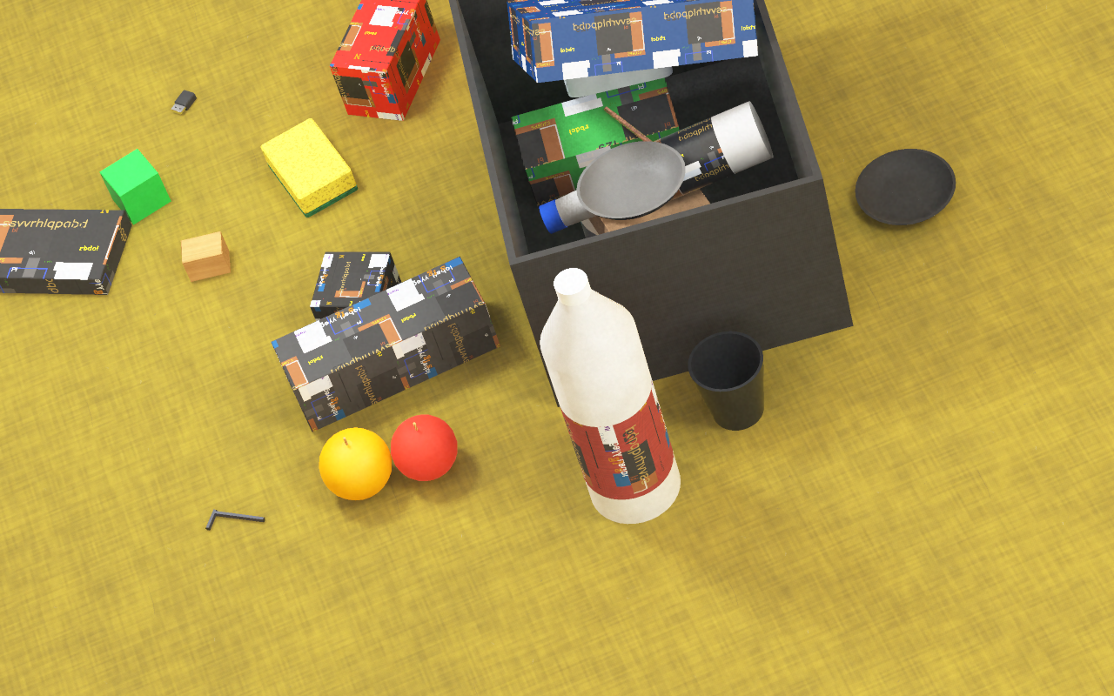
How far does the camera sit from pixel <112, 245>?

around 3.21 m

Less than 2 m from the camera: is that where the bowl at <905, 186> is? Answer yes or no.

no

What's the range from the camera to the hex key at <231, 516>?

around 2.98 m

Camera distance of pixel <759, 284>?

around 2.90 m

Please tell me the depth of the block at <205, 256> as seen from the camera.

around 3.16 m

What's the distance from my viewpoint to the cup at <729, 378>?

around 2.94 m

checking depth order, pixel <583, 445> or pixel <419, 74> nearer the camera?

pixel <583, 445>

